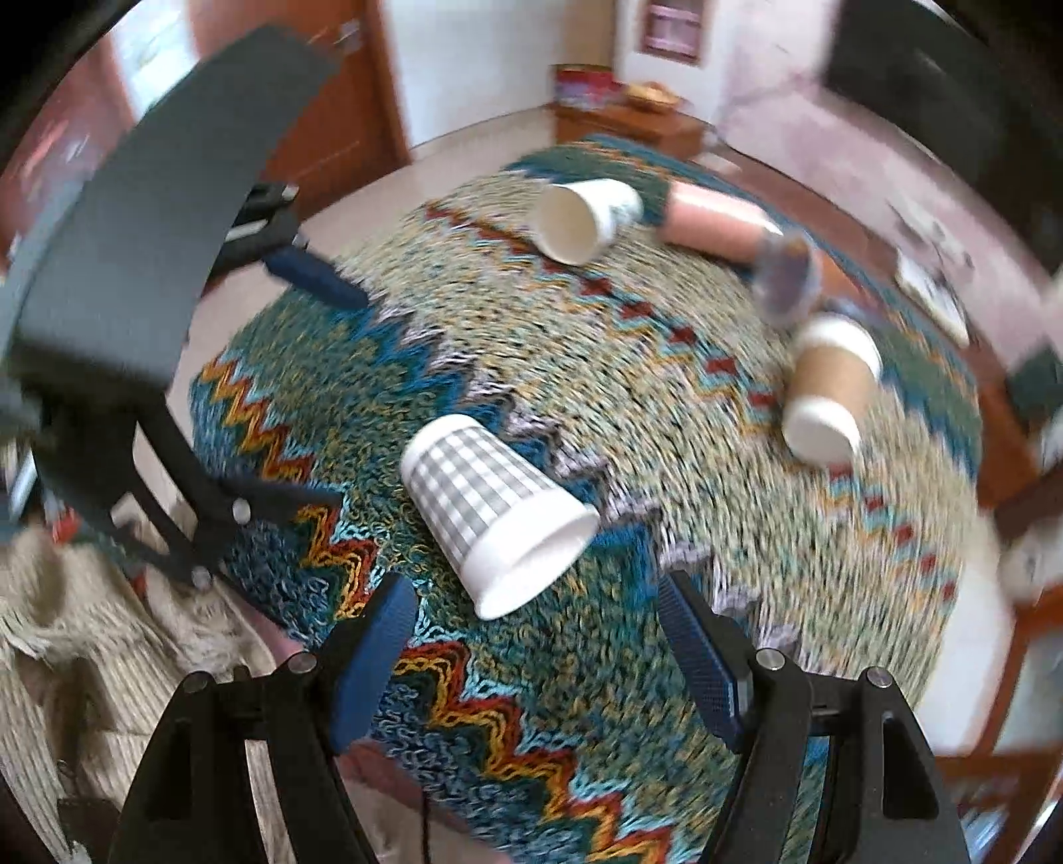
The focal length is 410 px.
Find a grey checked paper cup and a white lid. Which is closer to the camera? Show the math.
Grey checked paper cup: pixel (507, 529), depth ≈ 16.1 cm
White lid: pixel (821, 433), depth ≈ 21.1 cm
Depths: 16.1 < 21.1
Closer to the camera: grey checked paper cup
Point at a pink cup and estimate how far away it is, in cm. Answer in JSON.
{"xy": [725, 226], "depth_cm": 29.2}
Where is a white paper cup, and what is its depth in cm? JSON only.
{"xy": [577, 220], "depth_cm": 28.3}
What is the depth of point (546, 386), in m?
0.271
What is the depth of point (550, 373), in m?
0.274
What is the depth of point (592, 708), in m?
0.189
